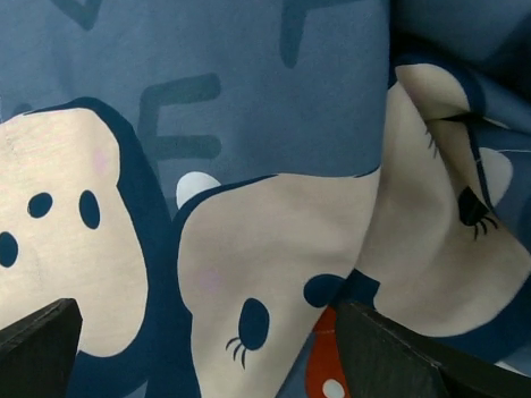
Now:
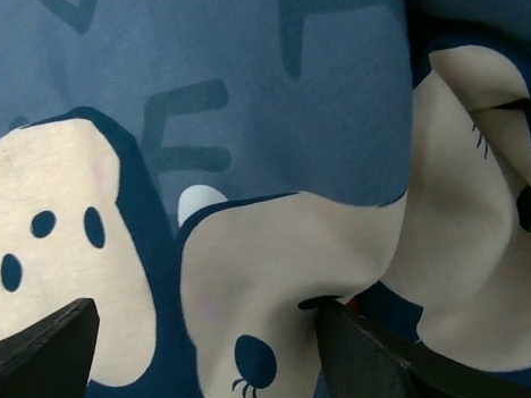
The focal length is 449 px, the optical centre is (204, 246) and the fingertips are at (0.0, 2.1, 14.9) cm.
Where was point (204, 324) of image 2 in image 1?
[202, 294]
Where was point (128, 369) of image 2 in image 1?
[116, 340]
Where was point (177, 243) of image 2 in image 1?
[175, 224]
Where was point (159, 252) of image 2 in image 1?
[156, 232]
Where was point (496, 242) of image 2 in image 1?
[439, 229]
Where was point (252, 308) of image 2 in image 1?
[245, 281]
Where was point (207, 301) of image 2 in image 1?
[203, 275]
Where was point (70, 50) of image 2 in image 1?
[76, 44]
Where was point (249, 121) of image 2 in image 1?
[239, 111]
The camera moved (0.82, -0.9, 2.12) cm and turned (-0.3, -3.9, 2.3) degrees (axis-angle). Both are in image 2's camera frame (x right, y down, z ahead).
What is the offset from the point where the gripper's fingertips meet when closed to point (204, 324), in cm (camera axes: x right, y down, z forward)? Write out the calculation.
Match in image 1: (202, 294)
Lens distortion: small
Corrected for the turn = (202, 294) rotated by (0.3, 3.9, -2.3) degrees = (234, 291)
Shift in y = 291 - 324 = -33 px
Pixels from centre = 291 - 246 = 45 px
Depth = (focal length * move down - pixels from centre * move ahead) / shift = (449 * (-0.9) - 45 * 2.12) / (-33) = (-404.1 - 95.4) / (-33) = -499.5 / (-33) = 15.1 cm
Right of the camera = (x - centre x) * depth / focal length = (204 - 204) * 15.1 / 449 = 0.0 cm
Down from the camera = (y - centre y) * depth / focal length = (324 - 246) * 15.1 / 449 = 2.6 cm
From the fingertips = (right, down, depth) - fingertips = (0.0, 2.6, 15.1) - (0.0, 2.1, 14.9) = (0.0, 0.5, 0.2) cm
Would closing now pinch that exact spot? yes
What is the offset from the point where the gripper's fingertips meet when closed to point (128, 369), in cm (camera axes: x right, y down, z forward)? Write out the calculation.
Match in image 1: (116, 340)
Lens distortion: small
Corrected for the turn = (116, 340) rotated by (0.3, 3.9, -2.3) degrees = (151, 339)
Shift in y = 339 - 369 = -30 px
Pixels from centre = 339 - 246 = 93 px
Depth = (focal length * move down - pixels from centre * move ahead) / shift = (449 * (-0.9) - 93 * 2.12) / (-30) = (-404.1 - 197.16) / (-30) = -601.26 / (-30) = 20.0 cm
Right of the camera = (x - centre x) * depth / focal length = (128 - 204) * 20.0 / 449 = -3.4 cm
Down from the camera = (y - centre y) * depth / focal length = (369 - 246) * 20.0 / 449 = 5.5 cm
From the fingertips = (right, down, depth) - fingertips = (-3.4, 5.5, 20.0) - (0.0, 2.1, 14.9) = (-3.4, 3.4, 5.1) cm
Would closing now pinch that exact spot? no
